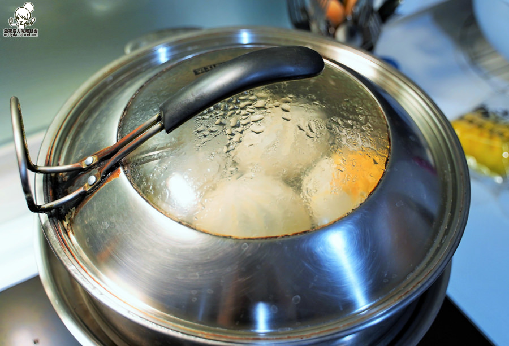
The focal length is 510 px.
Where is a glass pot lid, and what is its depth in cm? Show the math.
Pixel: (259, 194)
Edge pixels: (35, 191), (466, 197)
Size in pixels = sqrt((466 - 35)^2 + (197 - 191)^2) = 431 px
Real size ≈ 34.0 cm
Distance = focal length * real size / size in pixels = 510 * 34.0 / 431 = 40.2 cm
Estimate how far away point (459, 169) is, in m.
0.47
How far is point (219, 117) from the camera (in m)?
0.42
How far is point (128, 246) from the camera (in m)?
0.40
